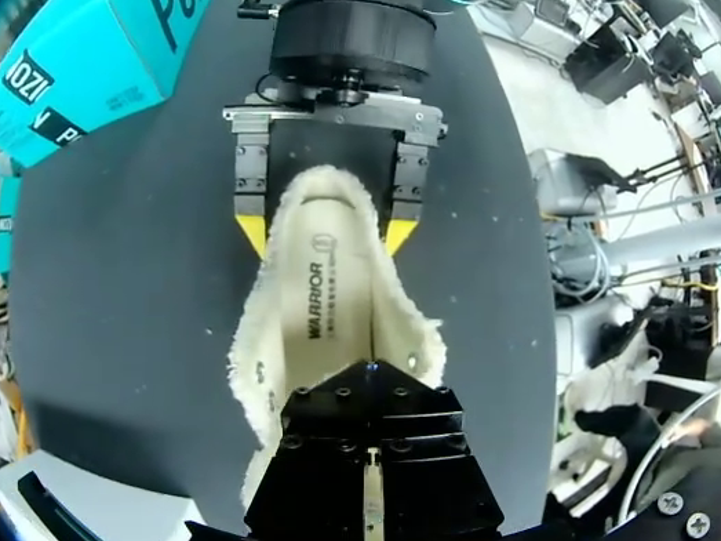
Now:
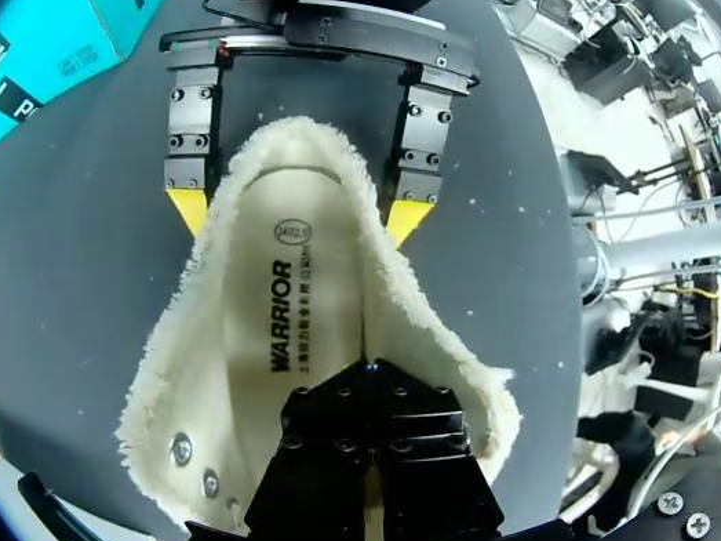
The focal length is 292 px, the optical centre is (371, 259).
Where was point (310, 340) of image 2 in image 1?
[336, 316]
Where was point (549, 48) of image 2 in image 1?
[549, 51]
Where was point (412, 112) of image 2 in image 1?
[400, 161]
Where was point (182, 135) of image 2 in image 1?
[246, 179]
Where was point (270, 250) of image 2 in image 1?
[308, 255]
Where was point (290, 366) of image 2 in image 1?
[321, 335]
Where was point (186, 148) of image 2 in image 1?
[249, 188]
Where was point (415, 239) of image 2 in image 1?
[408, 245]
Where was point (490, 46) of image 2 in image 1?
[474, 76]
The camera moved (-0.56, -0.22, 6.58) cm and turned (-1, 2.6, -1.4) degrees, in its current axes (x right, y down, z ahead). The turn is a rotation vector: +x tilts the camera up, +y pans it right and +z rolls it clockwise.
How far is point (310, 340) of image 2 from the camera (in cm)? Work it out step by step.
In image 1: (336, 316)
Lens distortion: small
Corrected for the turn = (336, 316) rotated by (1, -2.6, 1.4) degrees = (321, 310)
Shift in y = 310 − 340 = -30 px
Pixels from centre = 310 − 259 = 51 px
Depth = (focal length × move down − pixels from centre × move ahead) / shift = (292 × (-0.22) − 51 × 6.58) / (-30) = (-64.24 − 335.58) / (-30) = -399.82 / (-30) = 13.3 cm
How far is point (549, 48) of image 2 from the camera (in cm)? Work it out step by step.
In image 1: (549, 51)
Lens distortion: too large to triangulate
Depth by eye ≈ 124.1 cm
